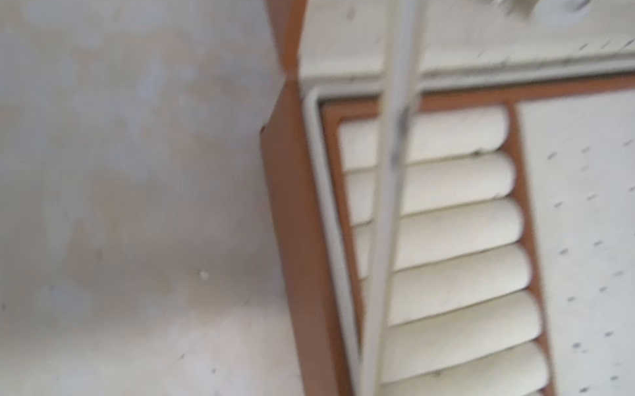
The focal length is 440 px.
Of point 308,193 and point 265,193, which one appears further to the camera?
point 265,193

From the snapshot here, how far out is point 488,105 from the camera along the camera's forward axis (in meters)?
0.13

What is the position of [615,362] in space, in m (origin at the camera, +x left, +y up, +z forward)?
(-0.097, -0.050, 0.135)

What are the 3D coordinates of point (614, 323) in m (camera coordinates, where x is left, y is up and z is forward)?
(-0.097, -0.039, 0.137)

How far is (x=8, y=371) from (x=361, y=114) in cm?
13.9

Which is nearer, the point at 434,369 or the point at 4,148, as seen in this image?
the point at 434,369

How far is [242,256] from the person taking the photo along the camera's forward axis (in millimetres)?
167

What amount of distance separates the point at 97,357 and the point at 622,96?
195 millimetres

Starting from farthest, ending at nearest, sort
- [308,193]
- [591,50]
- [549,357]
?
[591,50] → [549,357] → [308,193]

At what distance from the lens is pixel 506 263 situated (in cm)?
12.8

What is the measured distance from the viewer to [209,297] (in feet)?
0.53

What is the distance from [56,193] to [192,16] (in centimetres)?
7.6

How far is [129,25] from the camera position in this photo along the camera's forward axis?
16.6 cm

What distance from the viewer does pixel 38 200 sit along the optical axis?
0.499 feet

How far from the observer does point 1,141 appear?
0.497ft

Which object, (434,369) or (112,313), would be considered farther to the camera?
(112,313)

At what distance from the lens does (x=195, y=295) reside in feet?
0.53

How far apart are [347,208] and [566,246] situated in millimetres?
76

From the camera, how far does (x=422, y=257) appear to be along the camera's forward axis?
123 mm

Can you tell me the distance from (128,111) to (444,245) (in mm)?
116

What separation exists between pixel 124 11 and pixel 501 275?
0.15m

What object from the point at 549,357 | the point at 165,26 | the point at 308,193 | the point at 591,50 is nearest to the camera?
the point at 308,193

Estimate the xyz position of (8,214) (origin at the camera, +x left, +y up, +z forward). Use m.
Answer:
(0.101, -0.006, 0.149)
